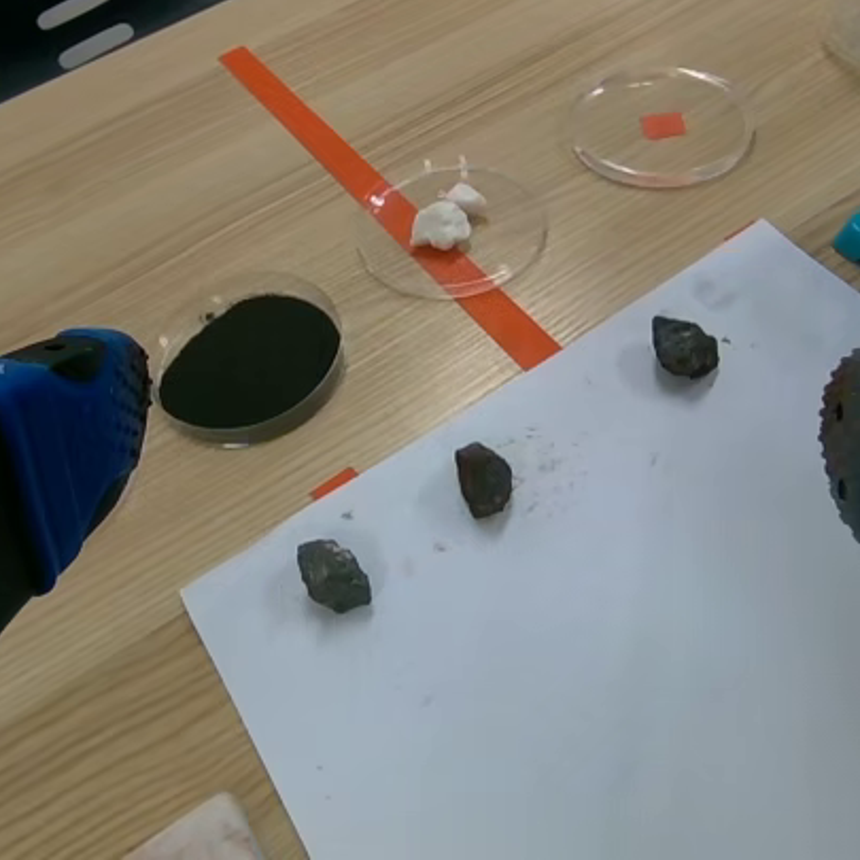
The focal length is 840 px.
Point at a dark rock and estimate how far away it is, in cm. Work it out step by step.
Location: (485, 476)
Edge pixels: (479, 445), (491, 514)
Size in the image = √((491 - 479)² + (514 - 445)²) = 70 px
Real size ≈ 2.5 cm
Distance = focal length · real size / size in the image = 840 · 2.5 / 70 = 30.0 cm
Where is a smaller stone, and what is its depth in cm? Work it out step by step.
Location: (334, 578)
Edge pixels: (319, 539), (348, 610)
Size in the image = √((348 - 319)² + (610 - 539)²) = 77 px
Real size ≈ 2.6 cm
Distance = focal length · real size / size in the image = 840 · 2.6 / 77 = 28.4 cm
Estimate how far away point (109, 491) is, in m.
0.11
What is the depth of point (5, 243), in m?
0.45
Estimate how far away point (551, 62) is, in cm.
47.3
